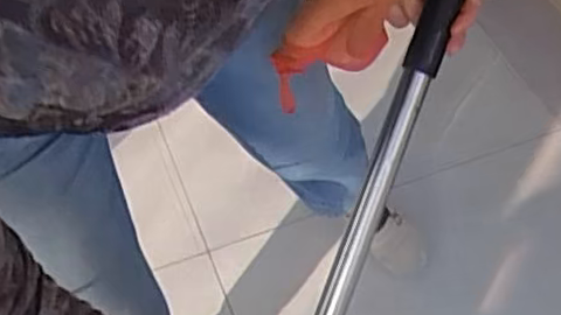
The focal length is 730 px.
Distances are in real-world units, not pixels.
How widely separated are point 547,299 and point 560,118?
0.459m

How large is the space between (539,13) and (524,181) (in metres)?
0.501

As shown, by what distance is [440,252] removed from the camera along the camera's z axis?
1.346m

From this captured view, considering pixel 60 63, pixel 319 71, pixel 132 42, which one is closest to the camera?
pixel 60 63

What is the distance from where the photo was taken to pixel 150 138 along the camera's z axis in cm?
154.6

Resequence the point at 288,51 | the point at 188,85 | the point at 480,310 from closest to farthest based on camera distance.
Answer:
the point at 188,85
the point at 288,51
the point at 480,310

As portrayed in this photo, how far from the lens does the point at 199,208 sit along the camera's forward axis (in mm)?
1485

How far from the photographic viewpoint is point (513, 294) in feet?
4.376

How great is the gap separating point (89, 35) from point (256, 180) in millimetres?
1270

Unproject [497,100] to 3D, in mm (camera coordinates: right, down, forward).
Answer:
(482, -127, 1594)

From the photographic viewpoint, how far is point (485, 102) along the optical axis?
1583mm

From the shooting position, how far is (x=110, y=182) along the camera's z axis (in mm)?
728

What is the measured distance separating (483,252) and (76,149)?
3.059ft

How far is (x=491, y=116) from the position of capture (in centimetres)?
156.3

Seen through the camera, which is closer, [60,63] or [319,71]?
[60,63]

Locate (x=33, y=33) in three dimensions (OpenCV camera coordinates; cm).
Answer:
(-8.6, -4.4, 26.8)

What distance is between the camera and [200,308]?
4.398 ft

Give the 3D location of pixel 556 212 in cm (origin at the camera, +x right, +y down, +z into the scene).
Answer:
(56.5, 11.3, 145.0)

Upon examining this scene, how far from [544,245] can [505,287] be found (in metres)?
0.141

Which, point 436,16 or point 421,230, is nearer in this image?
point 436,16

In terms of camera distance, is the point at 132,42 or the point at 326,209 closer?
the point at 132,42

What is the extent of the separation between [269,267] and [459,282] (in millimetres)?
364

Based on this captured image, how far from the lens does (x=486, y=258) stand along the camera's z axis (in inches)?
53.77
